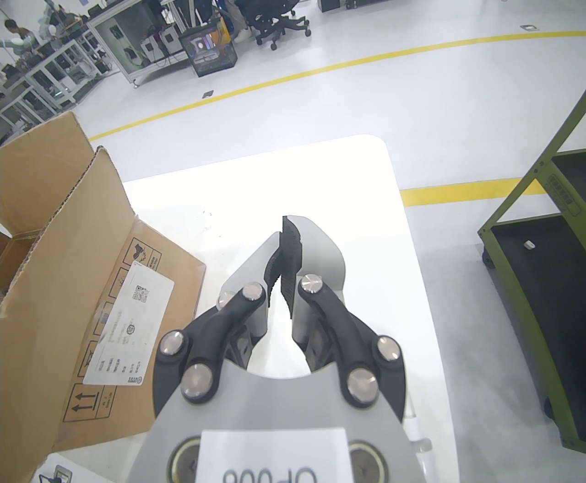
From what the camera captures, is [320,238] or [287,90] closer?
[320,238]

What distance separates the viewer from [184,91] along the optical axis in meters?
2.368

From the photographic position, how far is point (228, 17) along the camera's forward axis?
233.1 cm

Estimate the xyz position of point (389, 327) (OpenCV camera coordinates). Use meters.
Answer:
(0.130, 0.118, 0.267)

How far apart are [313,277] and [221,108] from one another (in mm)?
2261

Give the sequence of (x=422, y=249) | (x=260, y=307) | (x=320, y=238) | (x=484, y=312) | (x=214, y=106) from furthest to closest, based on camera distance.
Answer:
(x=214, y=106), (x=422, y=249), (x=484, y=312), (x=320, y=238), (x=260, y=307)

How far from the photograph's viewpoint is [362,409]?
5.3 cm

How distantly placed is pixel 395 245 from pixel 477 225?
2.799ft

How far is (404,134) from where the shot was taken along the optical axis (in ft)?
4.018

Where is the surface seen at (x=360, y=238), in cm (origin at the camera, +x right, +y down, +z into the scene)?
(11.5, 0.8, 33.7)

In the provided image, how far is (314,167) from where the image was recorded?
0.441 meters

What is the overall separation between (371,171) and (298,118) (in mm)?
1378

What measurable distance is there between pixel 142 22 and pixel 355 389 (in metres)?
4.199

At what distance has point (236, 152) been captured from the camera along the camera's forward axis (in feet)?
5.128

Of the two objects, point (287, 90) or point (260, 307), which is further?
point (287, 90)

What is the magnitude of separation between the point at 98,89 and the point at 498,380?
5.692 m

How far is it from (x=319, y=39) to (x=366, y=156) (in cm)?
252.7

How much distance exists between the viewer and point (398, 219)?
0.335 m

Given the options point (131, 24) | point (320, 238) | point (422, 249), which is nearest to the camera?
point (320, 238)

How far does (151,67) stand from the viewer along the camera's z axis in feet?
9.037

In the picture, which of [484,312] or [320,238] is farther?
[484,312]

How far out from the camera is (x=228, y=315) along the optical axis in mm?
78

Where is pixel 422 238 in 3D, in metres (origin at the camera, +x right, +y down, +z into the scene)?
(0.582, 0.022, 0.910)
